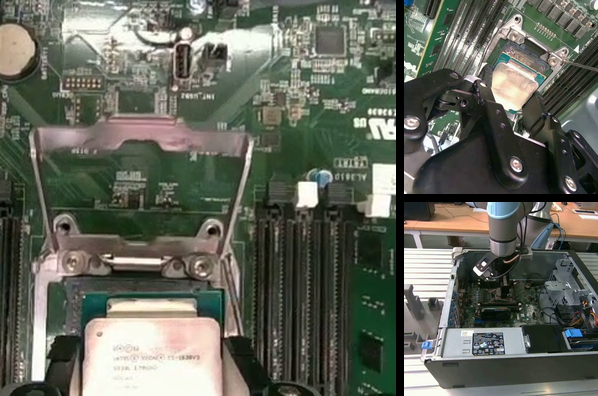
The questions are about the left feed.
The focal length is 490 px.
What's farther from the viewpoint: pixel (142, 79) or pixel (166, 380)? pixel (142, 79)
Please give distance of pixel (395, 229) from pixel (376, 348). Measure in cm. ~4.0 centimetres
What distance separates pixel (88, 219) from the camera? Measure in cm. ~18.2 centimetres
What's the depth to pixel (376, 348)? Measure in cm. ~17.4 centimetres
